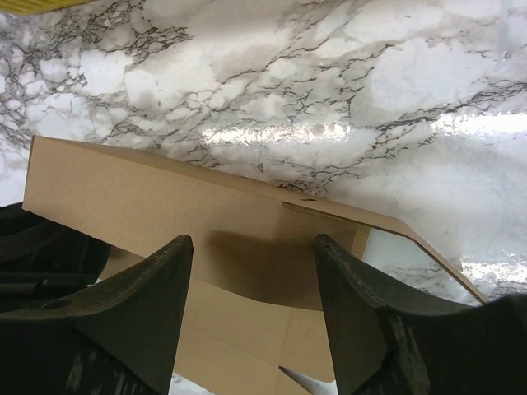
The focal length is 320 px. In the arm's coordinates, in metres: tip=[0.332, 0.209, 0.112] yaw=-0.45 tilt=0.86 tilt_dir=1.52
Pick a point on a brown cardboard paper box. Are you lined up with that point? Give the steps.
Brown cardboard paper box: pixel (132, 199)
Going straight down, the gripper lands at: (256, 239)
Offset right in the picture ≈ -0.073 m
Offset up in the picture ≈ 0.017 m
Picture right, in the arm's axes = (cos(yaw), sin(yaw)) = (cos(-0.45), sin(-0.45)) = (0.900, -0.435)
Picture up, in the arm's axes = (-sin(yaw), cos(yaw)) = (0.435, 0.900)
Move = offset right * picture right + offset up * picture up = -0.073 * (0.900, -0.435) + 0.017 * (0.435, 0.900) = (-0.058, 0.047) m
New position = tip + move = (0.332, 0.209) + (-0.058, 0.047) = (0.274, 0.256) m
Length of the move = sqrt((-0.058)^2 + 0.047^2) = 0.075 m
Lined up (within 0.02 m)? 0.075 >= 0.02, so no
